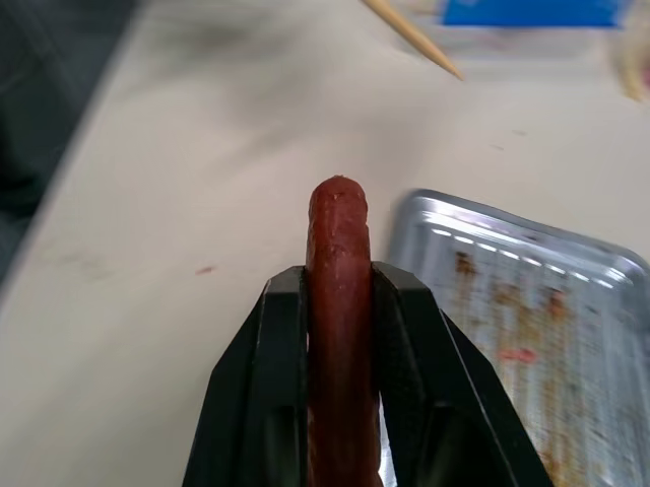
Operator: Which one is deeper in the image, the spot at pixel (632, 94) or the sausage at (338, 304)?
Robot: the spot at pixel (632, 94)
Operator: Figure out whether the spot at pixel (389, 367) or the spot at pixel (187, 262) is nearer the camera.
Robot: the spot at pixel (389, 367)
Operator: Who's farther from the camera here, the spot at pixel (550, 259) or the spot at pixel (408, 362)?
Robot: the spot at pixel (550, 259)
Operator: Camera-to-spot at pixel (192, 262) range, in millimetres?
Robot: 193 mm
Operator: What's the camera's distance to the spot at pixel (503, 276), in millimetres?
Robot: 206 mm
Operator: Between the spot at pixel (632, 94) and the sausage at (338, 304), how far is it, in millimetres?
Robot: 365 mm
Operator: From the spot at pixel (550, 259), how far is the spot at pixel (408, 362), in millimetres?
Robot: 186 mm
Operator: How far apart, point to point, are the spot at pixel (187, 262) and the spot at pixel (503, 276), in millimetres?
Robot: 159 mm
